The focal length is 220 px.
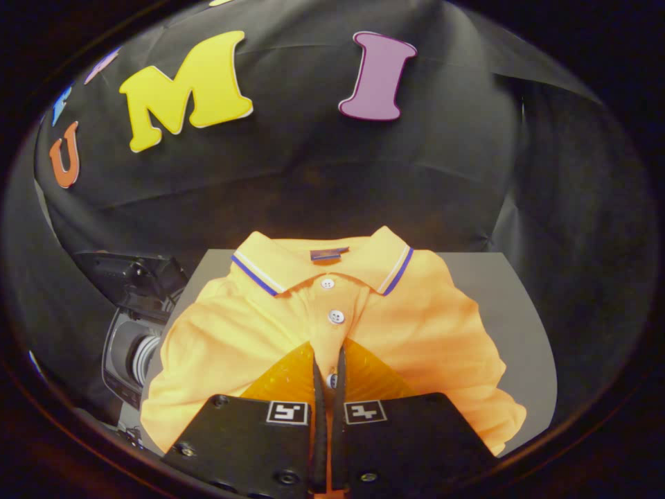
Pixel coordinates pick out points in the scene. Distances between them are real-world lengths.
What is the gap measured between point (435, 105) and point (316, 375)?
0.576 metres

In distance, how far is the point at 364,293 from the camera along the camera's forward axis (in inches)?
6.12

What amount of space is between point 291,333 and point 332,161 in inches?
18.51

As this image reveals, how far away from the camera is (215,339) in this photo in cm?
12.9

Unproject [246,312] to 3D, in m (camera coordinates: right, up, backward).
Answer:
(-0.064, -0.054, -0.152)

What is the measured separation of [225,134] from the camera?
39.7 cm

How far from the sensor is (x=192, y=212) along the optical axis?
0.555 m

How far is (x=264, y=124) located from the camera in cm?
39.9

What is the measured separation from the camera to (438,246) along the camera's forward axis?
573 mm

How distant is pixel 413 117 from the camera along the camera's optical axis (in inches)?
15.75

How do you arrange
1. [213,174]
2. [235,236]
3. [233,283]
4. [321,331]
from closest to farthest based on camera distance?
[321,331], [233,283], [213,174], [235,236]

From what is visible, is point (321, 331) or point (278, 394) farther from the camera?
point (321, 331)

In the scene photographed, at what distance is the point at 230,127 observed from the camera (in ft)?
1.268

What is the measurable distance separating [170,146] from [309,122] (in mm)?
357

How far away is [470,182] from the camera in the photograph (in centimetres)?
43.0

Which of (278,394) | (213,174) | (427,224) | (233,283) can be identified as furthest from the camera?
(427,224)

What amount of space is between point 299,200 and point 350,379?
538mm

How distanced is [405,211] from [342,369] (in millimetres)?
539

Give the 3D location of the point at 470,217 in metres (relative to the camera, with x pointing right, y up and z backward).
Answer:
(0.343, 0.092, -0.476)

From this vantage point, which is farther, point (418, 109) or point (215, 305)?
point (418, 109)

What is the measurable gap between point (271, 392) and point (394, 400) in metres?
0.054

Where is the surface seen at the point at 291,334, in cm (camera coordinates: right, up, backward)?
(-2.7, -6.5, -13.7)

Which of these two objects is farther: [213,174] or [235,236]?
[235,236]
